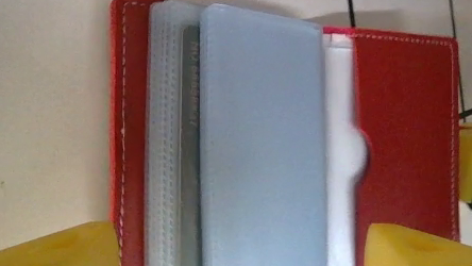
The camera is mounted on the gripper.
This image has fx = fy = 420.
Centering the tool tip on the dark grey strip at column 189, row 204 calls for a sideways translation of 1.4 cm left.
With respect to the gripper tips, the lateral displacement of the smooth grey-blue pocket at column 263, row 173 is 0.8 cm right.
